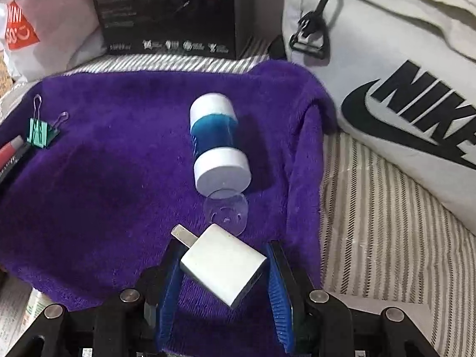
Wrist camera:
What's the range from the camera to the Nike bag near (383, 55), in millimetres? 139
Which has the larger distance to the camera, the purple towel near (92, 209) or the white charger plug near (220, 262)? purple towel
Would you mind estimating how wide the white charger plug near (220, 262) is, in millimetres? 24
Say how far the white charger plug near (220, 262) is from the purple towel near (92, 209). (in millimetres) 126
